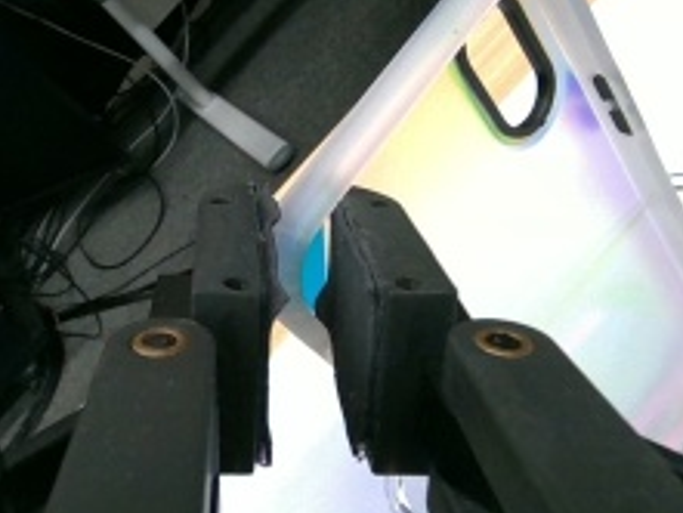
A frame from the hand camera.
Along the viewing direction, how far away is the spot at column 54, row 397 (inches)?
About 53.5 in.

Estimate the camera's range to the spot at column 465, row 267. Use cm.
Maybe 14.6 cm.

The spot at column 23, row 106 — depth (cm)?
Around 141.6 cm.

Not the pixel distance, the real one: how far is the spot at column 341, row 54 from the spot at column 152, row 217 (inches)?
It's about 22.1 in.

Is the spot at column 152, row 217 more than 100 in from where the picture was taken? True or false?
False

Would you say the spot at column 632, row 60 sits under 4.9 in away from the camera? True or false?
False

